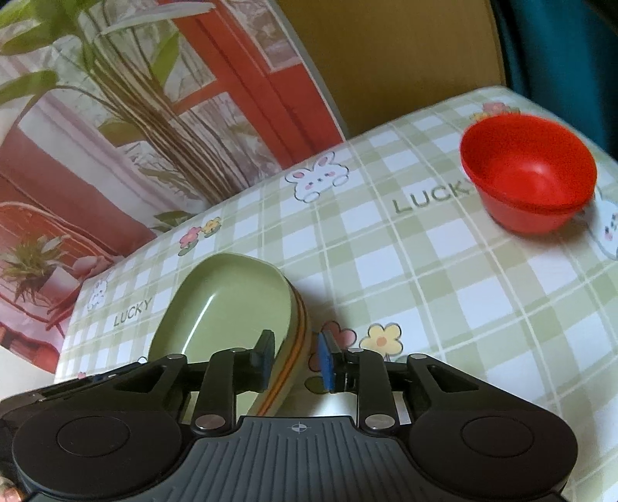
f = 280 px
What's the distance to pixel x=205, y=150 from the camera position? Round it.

40 centimetres

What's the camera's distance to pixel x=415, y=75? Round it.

35 centimetres

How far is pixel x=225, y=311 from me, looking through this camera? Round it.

23 centimetres

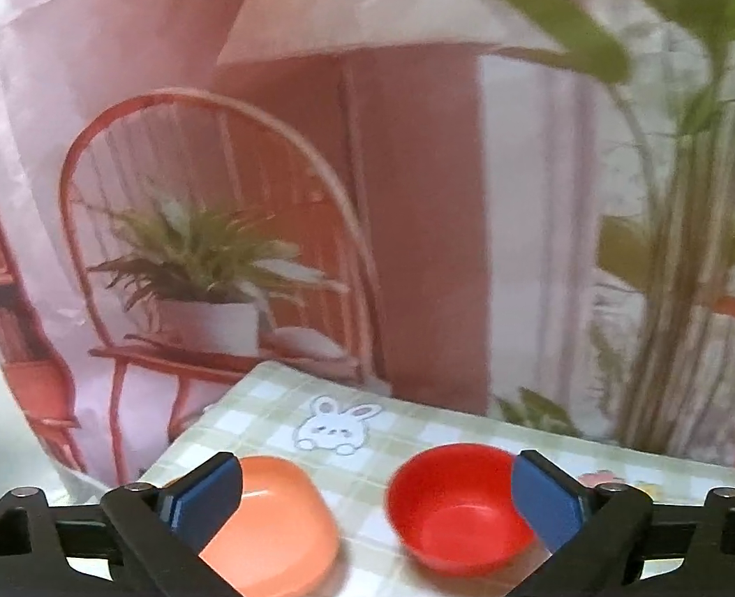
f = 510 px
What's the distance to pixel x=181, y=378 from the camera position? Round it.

71 centimetres

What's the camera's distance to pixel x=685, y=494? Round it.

38 centimetres

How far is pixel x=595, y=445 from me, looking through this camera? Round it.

46 centimetres

